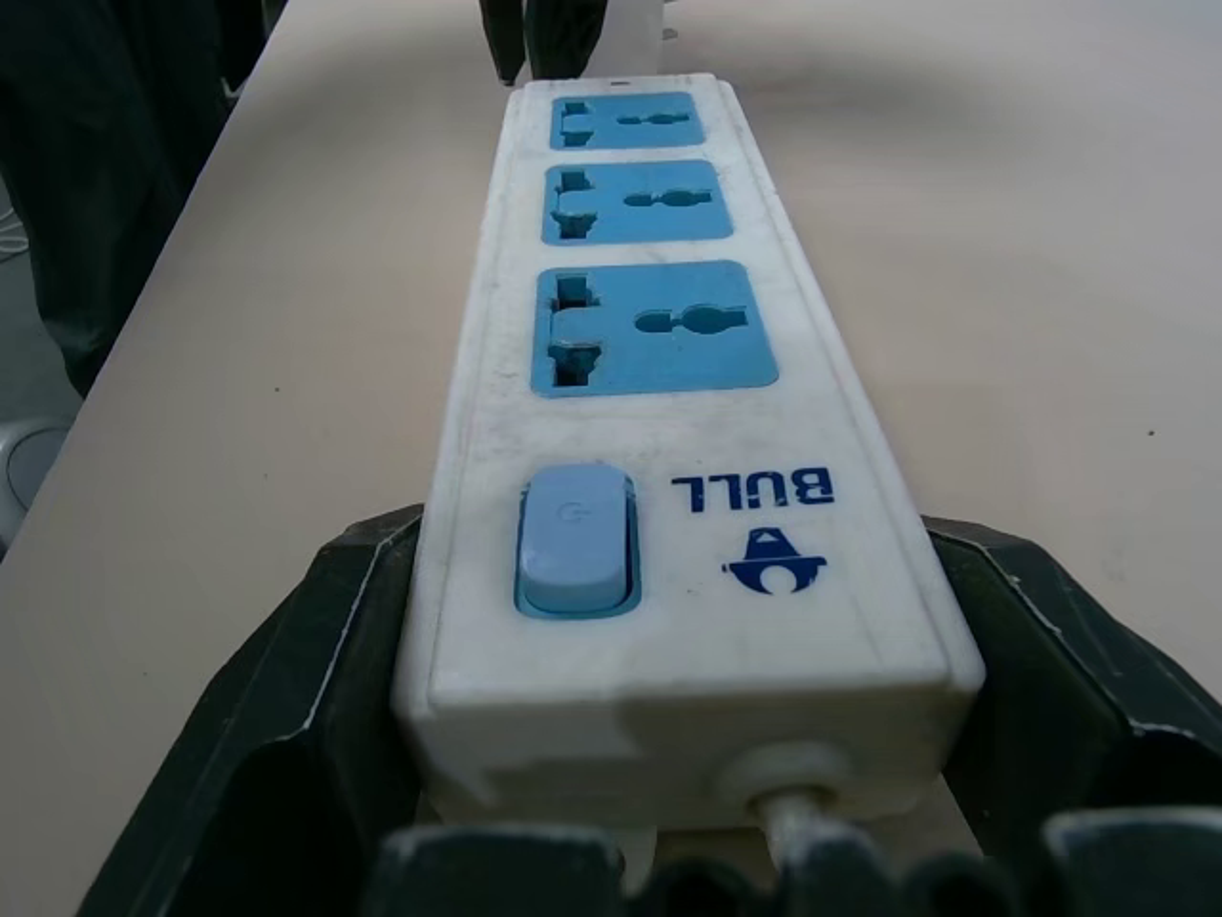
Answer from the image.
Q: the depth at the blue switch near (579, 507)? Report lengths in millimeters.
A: About 74mm.
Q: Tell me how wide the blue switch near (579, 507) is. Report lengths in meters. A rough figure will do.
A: About 0.01m.
